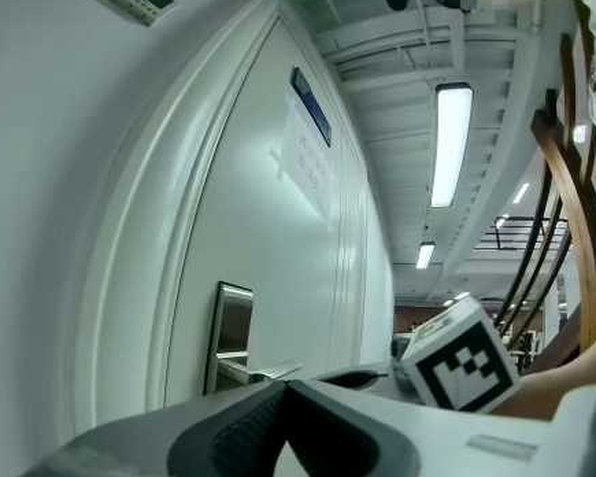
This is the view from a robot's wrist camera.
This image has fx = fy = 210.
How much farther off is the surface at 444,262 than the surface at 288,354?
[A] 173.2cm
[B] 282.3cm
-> B
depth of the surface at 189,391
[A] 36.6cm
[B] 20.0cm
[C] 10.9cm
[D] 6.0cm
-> B
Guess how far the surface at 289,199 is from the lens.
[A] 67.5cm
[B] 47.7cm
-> B
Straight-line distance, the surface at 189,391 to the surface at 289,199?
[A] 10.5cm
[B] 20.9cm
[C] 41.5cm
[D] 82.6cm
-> C
